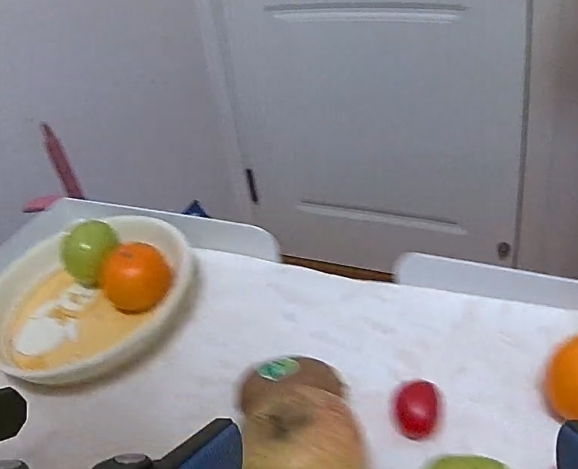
Where along the depth axis is point column 31, row 416, counting from the camera?
Answer: Estimated at 0.380 m.
From the camera's point of view, which is nearer: point column 261, row 180 or point column 428, row 52?
Answer: Point column 428, row 52 sits closer.
closest to cam between point column 365, row 137 and point column 508, row 407?
Answer: Point column 508, row 407 is closer.
Depth-wise, which is further back, point column 520, row 438 or point column 368, row 336?
Answer: I think point column 368, row 336.
Give the 3D distance separating point column 428, row 52 and point column 261, row 180.
Answer: Close to 0.637 m.
What's the straight distance from point column 508, row 407 over to point column 365, row 137?
Answer: Around 1.127 m, point to point.
How far would I have to move to get from point column 31, row 416 to point column 368, row 336 in a straight line?
Answer: That's roughly 0.259 m.
